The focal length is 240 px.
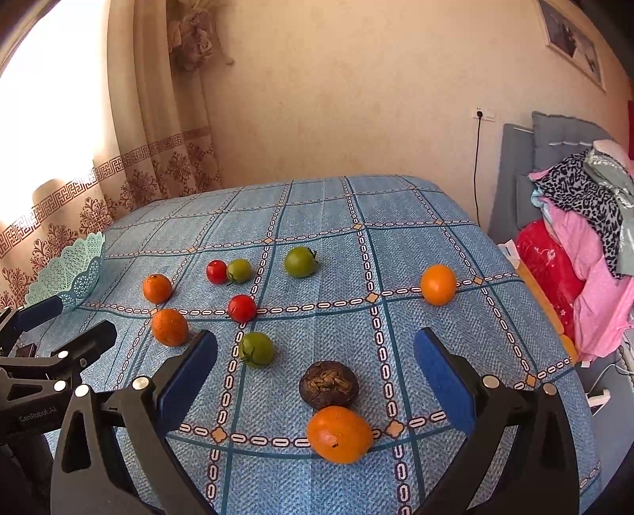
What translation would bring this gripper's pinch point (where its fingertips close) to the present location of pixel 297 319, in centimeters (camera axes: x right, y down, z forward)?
(-1.7, 1.8, 9.8)

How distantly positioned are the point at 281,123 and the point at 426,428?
1311 millimetres

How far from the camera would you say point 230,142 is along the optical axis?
1.163 meters

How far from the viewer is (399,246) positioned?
29.4 centimetres

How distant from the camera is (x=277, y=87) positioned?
99.6 centimetres

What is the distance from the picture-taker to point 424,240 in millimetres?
300

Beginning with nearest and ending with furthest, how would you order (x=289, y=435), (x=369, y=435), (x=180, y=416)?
(x=180, y=416), (x=369, y=435), (x=289, y=435)

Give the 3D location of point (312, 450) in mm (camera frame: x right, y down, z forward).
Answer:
(-1, 126, 128)

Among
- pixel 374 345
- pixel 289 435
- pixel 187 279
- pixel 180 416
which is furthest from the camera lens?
pixel 187 279

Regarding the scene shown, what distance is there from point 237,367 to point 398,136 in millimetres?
1298

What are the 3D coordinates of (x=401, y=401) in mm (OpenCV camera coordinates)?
(62, 100, 146)

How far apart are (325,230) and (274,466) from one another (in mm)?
291

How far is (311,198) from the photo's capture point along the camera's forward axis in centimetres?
45.8

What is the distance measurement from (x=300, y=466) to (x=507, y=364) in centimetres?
17.9

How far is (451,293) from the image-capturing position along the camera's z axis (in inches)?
7.78

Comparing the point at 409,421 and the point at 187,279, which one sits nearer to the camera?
the point at 409,421

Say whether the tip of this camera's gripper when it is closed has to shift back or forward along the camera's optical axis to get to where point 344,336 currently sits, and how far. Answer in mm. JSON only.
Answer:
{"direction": "forward", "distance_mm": 75}

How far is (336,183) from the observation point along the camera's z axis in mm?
514

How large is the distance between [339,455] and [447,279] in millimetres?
169

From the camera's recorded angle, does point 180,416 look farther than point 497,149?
No

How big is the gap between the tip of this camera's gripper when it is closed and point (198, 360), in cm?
6.5

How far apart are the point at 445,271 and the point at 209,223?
384 millimetres

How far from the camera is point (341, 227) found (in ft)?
1.125

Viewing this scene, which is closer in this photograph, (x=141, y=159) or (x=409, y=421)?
(x=409, y=421)

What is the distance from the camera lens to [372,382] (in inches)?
6.52

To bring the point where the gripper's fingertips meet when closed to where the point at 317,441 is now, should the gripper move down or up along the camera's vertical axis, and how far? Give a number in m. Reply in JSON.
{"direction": "down", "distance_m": 0.068}

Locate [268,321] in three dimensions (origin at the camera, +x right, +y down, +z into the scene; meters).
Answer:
(-0.044, 0.058, 0.230)
